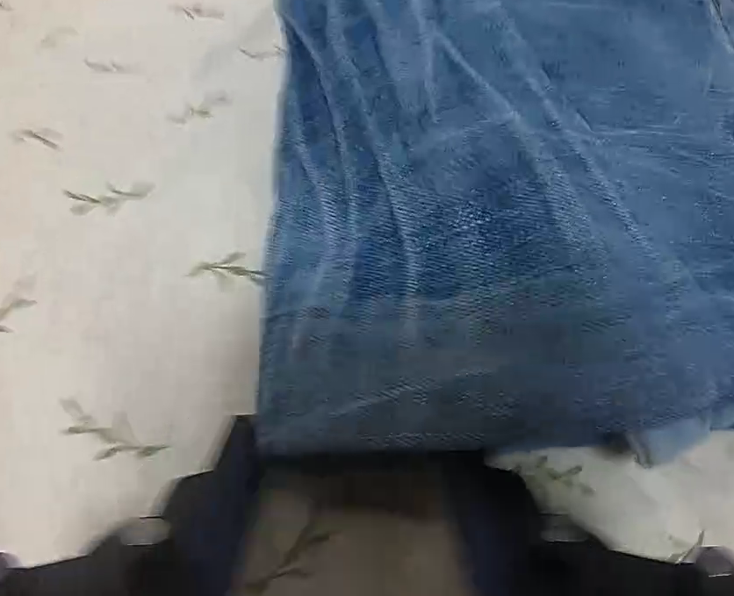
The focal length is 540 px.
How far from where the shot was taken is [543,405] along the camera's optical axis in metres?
0.09

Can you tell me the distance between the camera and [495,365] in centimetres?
9.7

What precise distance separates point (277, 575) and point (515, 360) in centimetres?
7.8

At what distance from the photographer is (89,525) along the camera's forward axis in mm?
123

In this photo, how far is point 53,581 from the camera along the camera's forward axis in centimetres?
6.2

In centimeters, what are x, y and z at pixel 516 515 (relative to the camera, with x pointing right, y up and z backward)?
(2.5, -3.6, -8.4)

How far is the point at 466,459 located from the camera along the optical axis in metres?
0.10

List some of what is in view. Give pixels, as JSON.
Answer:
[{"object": "leaf-print sheet", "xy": [10, 216]}, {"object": "folded pants", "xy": [528, 207]}]

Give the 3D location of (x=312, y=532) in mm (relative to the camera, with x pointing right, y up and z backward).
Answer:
(-13, -59, -127)

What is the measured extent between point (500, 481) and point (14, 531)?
126 mm

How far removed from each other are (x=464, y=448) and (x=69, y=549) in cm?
10.6

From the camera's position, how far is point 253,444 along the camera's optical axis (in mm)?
107

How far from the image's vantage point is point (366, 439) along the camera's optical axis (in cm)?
9.8

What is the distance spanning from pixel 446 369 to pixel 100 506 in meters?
0.10

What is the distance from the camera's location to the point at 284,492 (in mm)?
131
